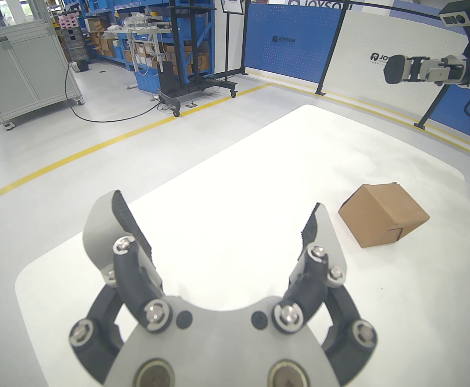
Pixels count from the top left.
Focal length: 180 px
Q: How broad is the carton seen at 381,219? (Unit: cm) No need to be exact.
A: 11 centimeters.
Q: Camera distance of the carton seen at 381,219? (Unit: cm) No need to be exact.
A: 26 centimeters.
